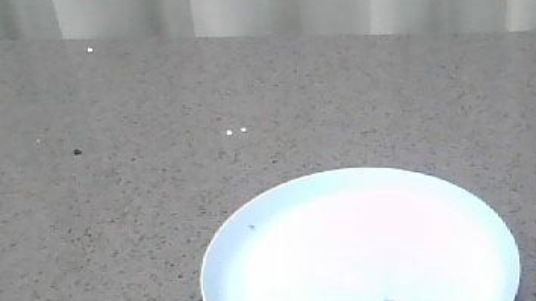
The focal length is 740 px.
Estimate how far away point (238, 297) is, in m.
0.431
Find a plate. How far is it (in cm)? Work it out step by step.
Position in the image: (309, 259)
Edges: (202, 285), (518, 257)
Span in pixels = √((518 − 202)² + (285 − 257)²) = 317 px
Real span ≈ 18.2 cm
Distance = focal length × real span ÷ span in pixels = 740 × 18.2 ÷ 317 = 42.5 cm
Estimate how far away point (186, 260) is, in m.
0.467
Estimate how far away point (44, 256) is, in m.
0.473
